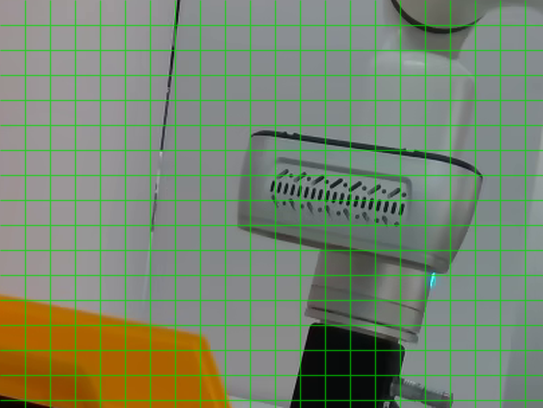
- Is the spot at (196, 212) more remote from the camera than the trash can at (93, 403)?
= yes
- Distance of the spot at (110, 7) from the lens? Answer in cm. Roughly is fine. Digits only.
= 80
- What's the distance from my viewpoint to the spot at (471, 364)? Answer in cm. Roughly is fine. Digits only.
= 82
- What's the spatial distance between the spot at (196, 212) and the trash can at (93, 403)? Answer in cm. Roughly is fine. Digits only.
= 50
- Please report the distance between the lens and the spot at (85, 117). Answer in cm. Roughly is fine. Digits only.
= 78
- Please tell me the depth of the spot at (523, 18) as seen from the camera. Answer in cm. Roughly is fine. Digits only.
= 83
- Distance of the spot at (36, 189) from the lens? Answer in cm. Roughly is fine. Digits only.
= 72
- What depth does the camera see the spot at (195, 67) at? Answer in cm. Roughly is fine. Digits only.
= 92
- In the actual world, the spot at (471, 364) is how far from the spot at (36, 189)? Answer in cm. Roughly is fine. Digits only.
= 46
